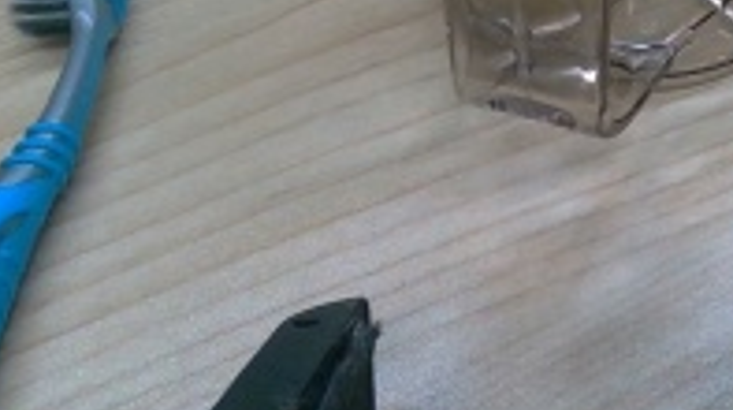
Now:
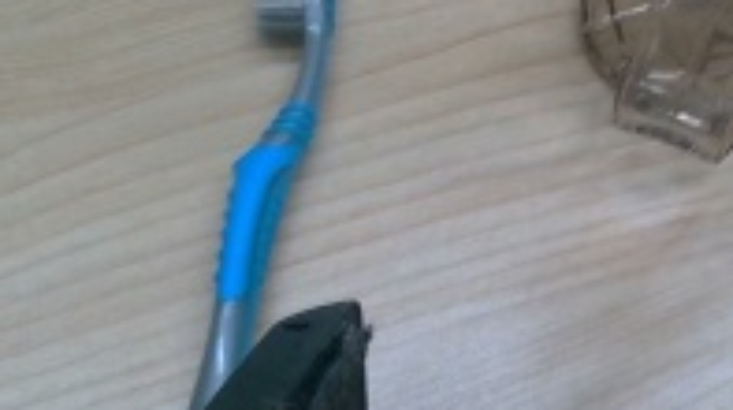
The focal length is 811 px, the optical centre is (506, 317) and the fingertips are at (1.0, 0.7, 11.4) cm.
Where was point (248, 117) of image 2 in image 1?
[6, 145]
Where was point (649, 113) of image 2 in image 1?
[510, 82]
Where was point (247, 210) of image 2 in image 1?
out of view
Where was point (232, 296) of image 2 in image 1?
out of view
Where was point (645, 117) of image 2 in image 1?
[505, 88]
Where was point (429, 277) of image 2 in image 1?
[223, 341]
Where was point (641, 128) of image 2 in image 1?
[495, 103]
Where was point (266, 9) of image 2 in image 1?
out of view
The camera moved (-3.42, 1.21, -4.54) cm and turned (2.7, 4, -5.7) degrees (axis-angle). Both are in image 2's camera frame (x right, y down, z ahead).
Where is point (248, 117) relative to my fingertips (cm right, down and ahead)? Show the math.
In image 1: (6, 145)
Lens distortion: small
Without the rotation = (6, 145) rotated by (-2.7, -4, 5.7) degrees = (-51, 124)
Parallax in x = -51 - 248 = -299 px
Pixels from centre = -51 - 506 = -557 px
Depth = (focal length * move right - pixels from centre * move ahead) / parallax = (811 * (-3.42) - (-557) * (-4.54)) / (-299) = (-2773.62 - 2528.78) / (-299) = -5302.4 / (-299) = 17.7 cm
Right of the camera = (x - centre x) * depth / focal length = (248 - 506) * 17.7 / 811 = -5.6 cm
Down from the camera = (y - centre y) * depth / focal length = (117 - 317) * 17.7 / 811 = -4.4 cm
Offset = (right, down, depth) - fingertips = (-5.6, -4.4, 17.7) - (1.0, 0.7, 11.4) = (-6.6, -5.1, 6.3) cm
Between the fingers? no
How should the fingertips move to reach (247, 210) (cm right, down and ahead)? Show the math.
In image 1: out of view, so can't triangulate
Depth by eye: about 14.7 cm
Right of the camera = (x - centre x) * depth / focal length = (247 - 506) * 14.7 / 811 = -4.7 cm
Down from the camera = (y - centre y) * depth / focal length = (210 - 317) * 14.7 / 811 = -1.9 cm
Offset = (right, down, depth) - fingertips = (-4.7, -1.9, 14.7) - (1.0, 0.7, 11.4) = (-5.7, -2.6, 3.3) cm
Between the fingers? no
